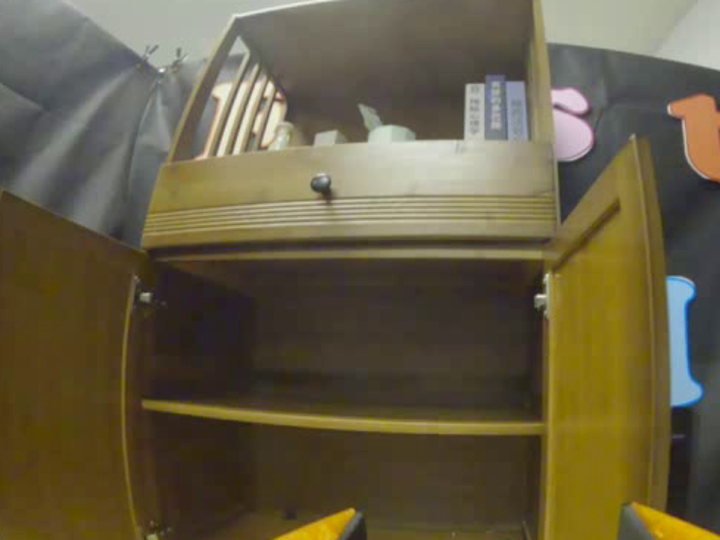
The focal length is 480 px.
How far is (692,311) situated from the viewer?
92.8cm

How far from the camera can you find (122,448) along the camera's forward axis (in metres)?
0.555

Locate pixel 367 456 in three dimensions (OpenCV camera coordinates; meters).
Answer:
(-0.001, 0.405, 0.850)

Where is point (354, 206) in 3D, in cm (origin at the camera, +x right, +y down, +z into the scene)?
(-1.0, -9.1, 59.9)

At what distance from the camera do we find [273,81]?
42.58 inches

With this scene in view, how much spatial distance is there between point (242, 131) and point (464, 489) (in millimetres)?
956

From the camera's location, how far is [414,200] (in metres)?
0.582

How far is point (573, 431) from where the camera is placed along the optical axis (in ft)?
1.211

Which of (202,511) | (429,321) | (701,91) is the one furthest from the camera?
(701,91)

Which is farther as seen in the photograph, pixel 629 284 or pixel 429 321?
pixel 429 321

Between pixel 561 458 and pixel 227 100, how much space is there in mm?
923

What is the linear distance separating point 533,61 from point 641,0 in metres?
2.049

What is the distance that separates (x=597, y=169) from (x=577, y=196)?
102 millimetres

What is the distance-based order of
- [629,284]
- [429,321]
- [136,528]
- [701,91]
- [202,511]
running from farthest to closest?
[701,91]
[429,321]
[202,511]
[136,528]
[629,284]

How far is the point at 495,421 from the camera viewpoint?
52.3 centimetres

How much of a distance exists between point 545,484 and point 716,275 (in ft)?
2.857

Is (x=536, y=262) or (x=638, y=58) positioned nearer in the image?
(x=536, y=262)

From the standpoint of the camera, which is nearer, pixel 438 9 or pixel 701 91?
pixel 438 9

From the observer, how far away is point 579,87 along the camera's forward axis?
1.170 meters

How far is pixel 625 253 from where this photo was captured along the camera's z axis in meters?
0.260

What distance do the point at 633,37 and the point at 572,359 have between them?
2753 millimetres

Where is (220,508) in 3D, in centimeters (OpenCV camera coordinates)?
(-28.8, 47.3, 74.2)

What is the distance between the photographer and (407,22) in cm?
85.2
